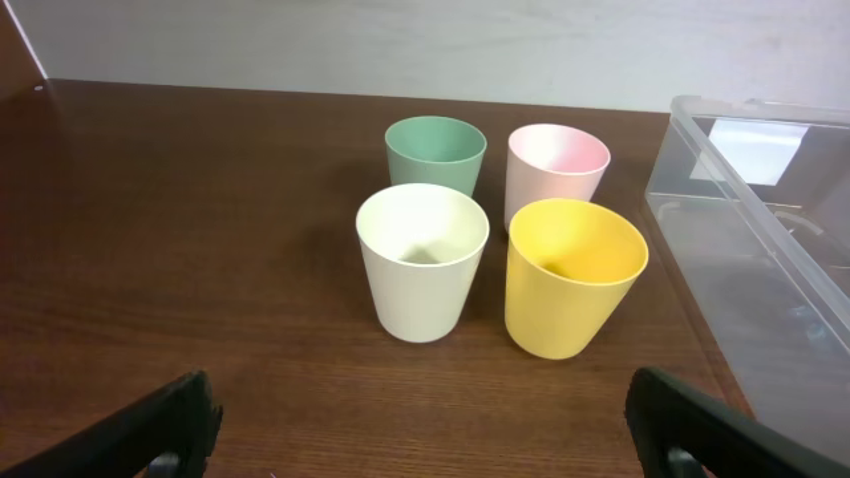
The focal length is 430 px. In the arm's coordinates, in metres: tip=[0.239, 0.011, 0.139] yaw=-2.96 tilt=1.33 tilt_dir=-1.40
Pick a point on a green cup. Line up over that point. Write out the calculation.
Green cup: pixel (434, 144)
Going straight down, the gripper lands: below the picture
Error right in the picture ≈ 0.012 m
Error up in the picture ≈ 0.285 m
Picture right, in the arm's axes = (cos(yaw), sin(yaw)) = (cos(-2.96), sin(-2.96)) = (-0.984, -0.181)
Picture up, in the arm's axes = (-sin(yaw), cos(yaw)) = (0.181, -0.984)
Move = error right × picture right + error up × picture up = 0.012 × (-0.984, -0.181) + 0.285 × (0.181, -0.984) = (0.040, -0.283) m
New position = tip + move = (0.239, 0.011) + (0.040, -0.283) = (0.279, -0.272) m
Distance to move = √(0.040² + (-0.283)²) = 0.286 m
Lined up before the move (within 0.02 m)? 0.286 ≥ 0.02, so no
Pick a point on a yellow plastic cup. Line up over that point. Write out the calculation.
Yellow plastic cup: pixel (577, 251)
Going straight down, the gripper lands: below the picture
Error right in the picture ≈ 0.107 m
Error up in the picture ≈ 0.167 m
Picture right, in the arm's axes = (cos(yaw), sin(yaw)) = (cos(-2.96), sin(-2.96)) = (-0.984, -0.181)
Picture up, in the arm's axes = (-sin(yaw), cos(yaw)) = (0.181, -0.984)
Move = error right × picture right + error up × picture up = 0.107 × (-0.984, -0.181) + 0.167 × (0.181, -0.984) = (-0.075, -0.184) m
New position = tip + move = (0.239, 0.011) + (-0.075, -0.184) = (0.164, -0.173) m
Distance to move = √((-0.075)² + (-0.184)²) = 0.199 m
Lined up before the move (within 0.02 m)? 0.199 ≥ 0.02, so no
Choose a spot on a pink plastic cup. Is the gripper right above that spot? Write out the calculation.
Pink plastic cup: pixel (559, 157)
Going straight down, the gripper lands: below the picture
Error right in the picture ≈ 0.117 m
Error up in the picture ≈ 0.271 m
Picture right, in the arm's axes = (cos(yaw), sin(yaw)) = (cos(-2.96), sin(-2.96)) = (-0.984, -0.181)
Picture up, in the arm's axes = (-sin(yaw), cos(yaw)) = (0.181, -0.984)
Move = error right × picture right + error up × picture up = 0.117 × (-0.984, -0.181) + 0.271 × (0.181, -0.984) = (-0.066, -0.288) m
New position = tip + move = (0.239, 0.011) + (-0.066, -0.288) = (0.173, -0.277) m
Distance to move = √((-0.066)² + (-0.288)²) = 0.295 m
Lined up (within 0.02 m)? 0.295 ≥ 0.02, so no
